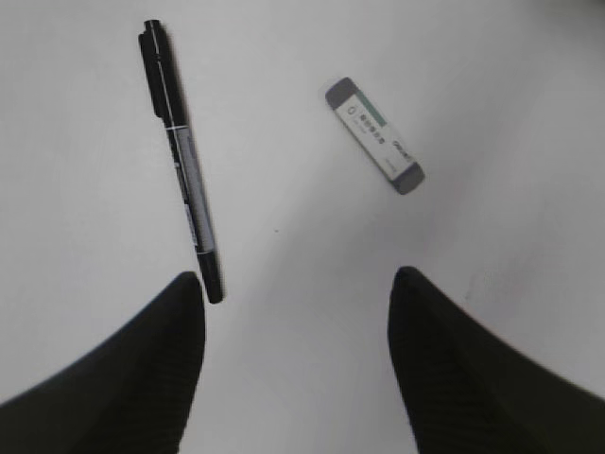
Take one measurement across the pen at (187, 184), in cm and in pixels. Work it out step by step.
Physical size ≈ 13.8 cm
Endpoints: (147, 20), (217, 301)
Size in the image = √((217 − 147)² + (301 − 20)²) = 290 px
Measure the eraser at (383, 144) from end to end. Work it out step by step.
Physical size ≈ 6.5 cm
Endpoints: (335, 84), (416, 186)
Size in the image = √((416 − 335)² + (186 − 84)²) = 130 px
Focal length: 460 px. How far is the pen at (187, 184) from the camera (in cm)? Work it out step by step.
Distance = focal length × physical size / size in the image = 460 × 13.8 / 290 = 21.9 cm
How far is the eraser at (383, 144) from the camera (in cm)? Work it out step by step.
Distance = focal length × physical size / size in the image = 460 × 6.5 / 130 = 23.0 cm
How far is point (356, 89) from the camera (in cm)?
21.9
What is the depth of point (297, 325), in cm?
24.7
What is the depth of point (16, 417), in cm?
6.3
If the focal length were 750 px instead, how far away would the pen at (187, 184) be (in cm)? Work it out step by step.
Distance = focal length × physical size / size in the image = 750 × 13.8 / 290 = 35.7 cm
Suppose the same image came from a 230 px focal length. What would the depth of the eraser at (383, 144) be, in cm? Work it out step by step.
Distance = focal length × physical size / size in the image = 230 × 6.5 / 130 = 11.5 cm
